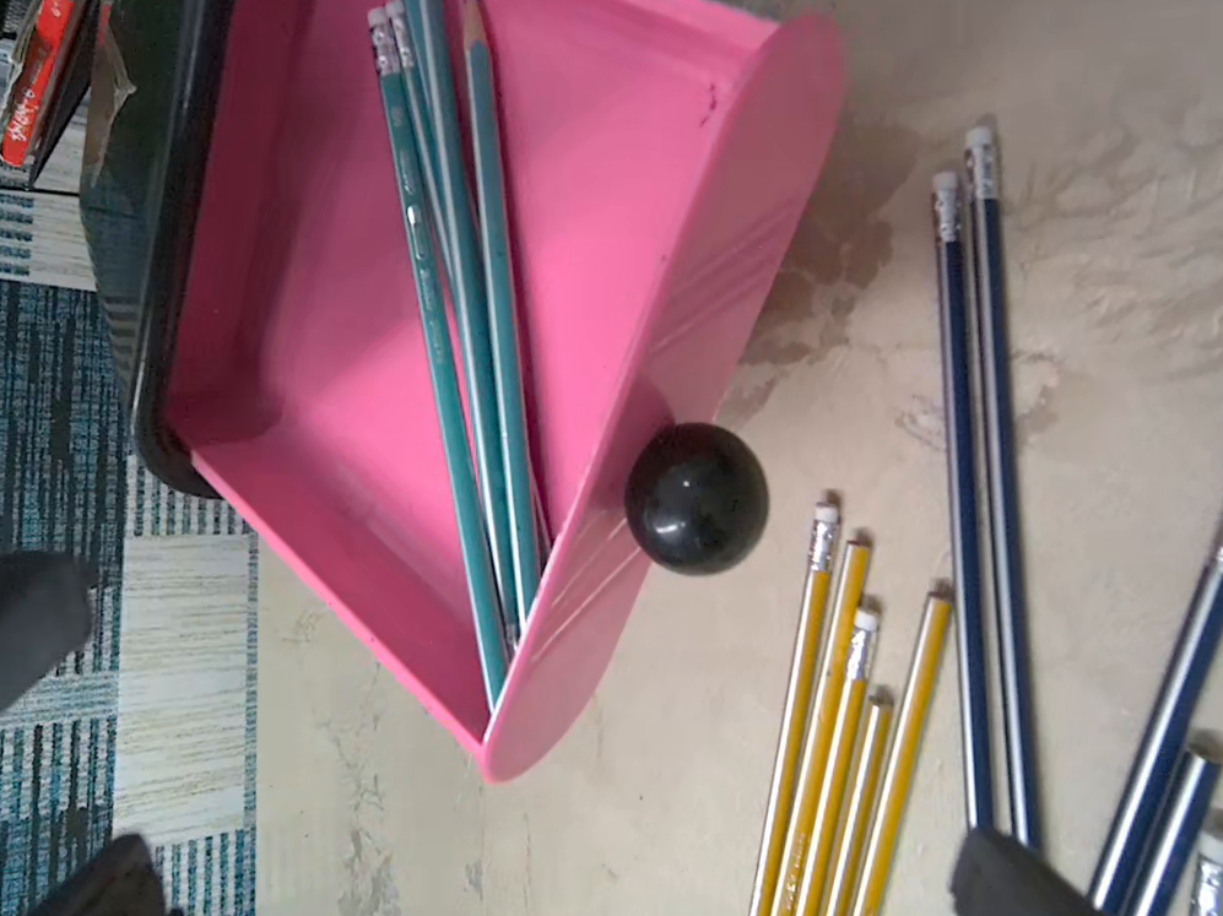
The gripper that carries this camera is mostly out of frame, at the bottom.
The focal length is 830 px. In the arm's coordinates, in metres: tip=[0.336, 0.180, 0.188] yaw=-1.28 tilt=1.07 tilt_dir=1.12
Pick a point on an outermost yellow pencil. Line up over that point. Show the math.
Outermost yellow pencil: pixel (854, 551)
Spot straight below the gripper: (1147, 734)
Error right in the image ≈ -0.074 m
Error up in the image ≈ 0.041 m
Image right, in the arm's axes = (cos(yaw), sin(yaw)) = (cos(-1.28), sin(-1.28)) = (0.287, -0.958)
Image up, in the arm's axes = (-sin(yaw), cos(yaw)) = (0.958, 0.287)
Move = error right * image right + error up * image up = -0.074 * (0.287, -0.958) + 0.041 * (0.958, 0.287) = (0.018, 0.083) m
Goal = tip + move = (0.336, 0.180) + (0.018, 0.083) = (0.354, 0.263) m
Distance to move = sqrt(0.018^2 + 0.083^2) = 0.085 m
Lined up before the move (within 0.02 m)? 0.085 >= 0.02, so no
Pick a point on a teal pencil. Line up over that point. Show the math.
Teal pencil: pixel (379, 23)
Spot straight below the gripper: (1147, 734)
Error right in the image ≈ -0.126 m
Error up in the image ≈ 0.180 m
Image right, in the arm's axes = (cos(yaw), sin(yaw)) = (cos(-1.28), sin(-1.28)) = (0.287, -0.958)
Image up, in the arm's axes = (-sin(yaw), cos(yaw)) = (0.958, 0.287)
Move = error right * image right + error up * image up = -0.126 * (0.287, -0.958) + 0.180 * (0.958, 0.287) = (0.136, 0.172) m
Goal = tip + move = (0.336, 0.180) + (0.136, 0.172) = (0.472, 0.352) m
Distance to move = sqrt(0.136^2 + 0.172^2) = 0.219 m
Lined up before the move (within 0.02 m)? 0.219 >= 0.02, so no
